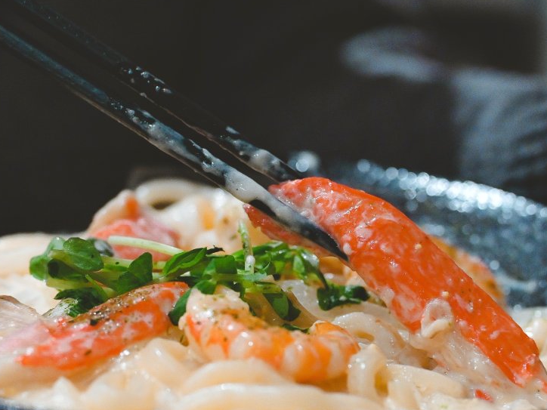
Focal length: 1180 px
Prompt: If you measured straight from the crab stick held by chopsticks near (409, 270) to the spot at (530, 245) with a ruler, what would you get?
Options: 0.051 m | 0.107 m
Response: 0.107 m

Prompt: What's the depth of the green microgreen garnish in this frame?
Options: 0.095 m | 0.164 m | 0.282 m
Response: 0.282 m

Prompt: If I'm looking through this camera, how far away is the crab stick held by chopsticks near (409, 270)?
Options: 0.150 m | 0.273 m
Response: 0.273 m

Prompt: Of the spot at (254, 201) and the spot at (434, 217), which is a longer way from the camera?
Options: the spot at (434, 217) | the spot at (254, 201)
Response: the spot at (434, 217)

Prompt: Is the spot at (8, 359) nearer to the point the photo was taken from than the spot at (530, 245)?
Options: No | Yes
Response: Yes

